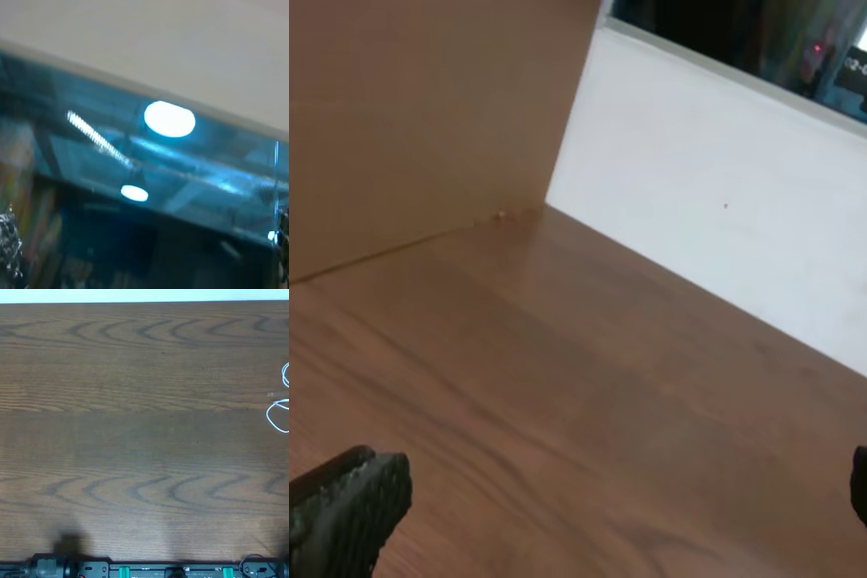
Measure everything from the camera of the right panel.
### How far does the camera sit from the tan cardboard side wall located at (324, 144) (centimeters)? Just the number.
60.8

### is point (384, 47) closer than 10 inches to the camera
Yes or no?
No

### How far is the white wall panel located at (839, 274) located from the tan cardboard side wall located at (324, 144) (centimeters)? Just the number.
78.1

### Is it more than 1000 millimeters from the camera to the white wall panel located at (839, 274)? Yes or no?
No

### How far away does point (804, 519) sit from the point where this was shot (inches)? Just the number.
22.2

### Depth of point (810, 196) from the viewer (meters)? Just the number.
0.840

